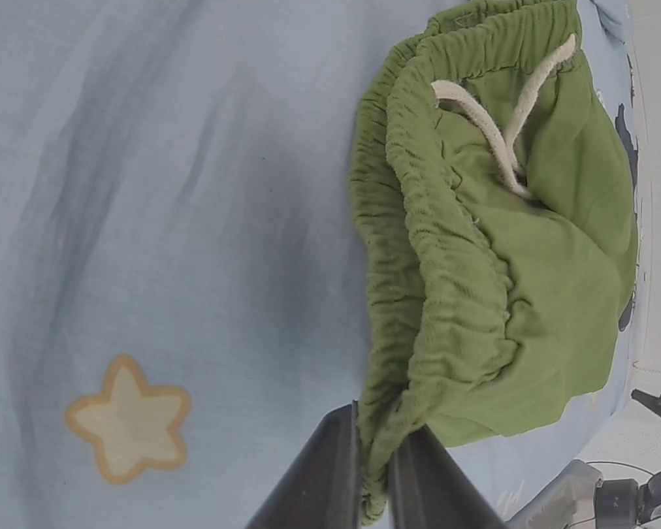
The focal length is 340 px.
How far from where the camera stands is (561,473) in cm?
38.6

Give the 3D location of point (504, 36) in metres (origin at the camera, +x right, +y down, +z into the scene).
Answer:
(0.078, -0.104, 0.121)

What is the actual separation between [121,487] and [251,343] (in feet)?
0.199

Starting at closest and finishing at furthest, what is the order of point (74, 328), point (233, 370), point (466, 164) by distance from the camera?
point (74, 328)
point (233, 370)
point (466, 164)

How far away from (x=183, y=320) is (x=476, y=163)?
0.136 metres

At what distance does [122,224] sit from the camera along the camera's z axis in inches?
3.30

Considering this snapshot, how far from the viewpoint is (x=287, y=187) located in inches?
4.42

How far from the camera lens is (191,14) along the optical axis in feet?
0.282

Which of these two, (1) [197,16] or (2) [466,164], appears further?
(2) [466,164]

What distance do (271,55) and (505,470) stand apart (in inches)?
12.40

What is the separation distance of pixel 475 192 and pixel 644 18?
1459mm

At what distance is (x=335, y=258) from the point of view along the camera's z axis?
0.126 metres

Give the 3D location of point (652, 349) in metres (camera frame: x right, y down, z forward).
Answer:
(0.829, 0.247, 0.643)

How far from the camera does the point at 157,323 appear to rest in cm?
9.1

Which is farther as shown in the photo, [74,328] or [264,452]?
[264,452]

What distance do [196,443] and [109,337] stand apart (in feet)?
0.137

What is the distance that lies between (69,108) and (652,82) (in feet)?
4.512

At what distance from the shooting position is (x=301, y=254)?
0.384ft

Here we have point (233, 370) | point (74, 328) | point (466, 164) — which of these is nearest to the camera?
point (74, 328)

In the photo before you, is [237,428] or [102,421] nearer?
[102,421]

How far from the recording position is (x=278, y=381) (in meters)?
0.114

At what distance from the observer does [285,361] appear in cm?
11.6

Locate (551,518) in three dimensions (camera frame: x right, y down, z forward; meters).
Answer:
(0.259, 0.323, 0.309)
